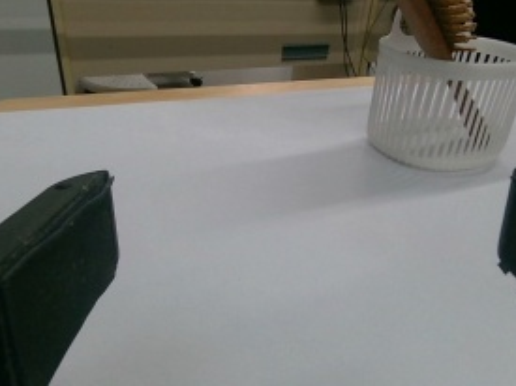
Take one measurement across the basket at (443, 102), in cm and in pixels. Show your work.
Physical size ≈ 11.7 cm
Opposite edges: (375, 83), (513, 117)
Size in pixels = sqrt((513 - 375)^2 + (117 - 83)^2) = 142 px
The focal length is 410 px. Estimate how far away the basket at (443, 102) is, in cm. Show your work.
Distance from the camera = focal length * physical size / size in pixels = 410 * 11.7 / 142 = 33.8 cm
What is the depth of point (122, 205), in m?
0.27
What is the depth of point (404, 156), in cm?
34.5
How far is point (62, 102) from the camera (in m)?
0.48
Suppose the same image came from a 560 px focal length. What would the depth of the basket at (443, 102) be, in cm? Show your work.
Distance from the camera = focal length * physical size / size in pixels = 560 * 11.7 / 142 = 46.1 cm
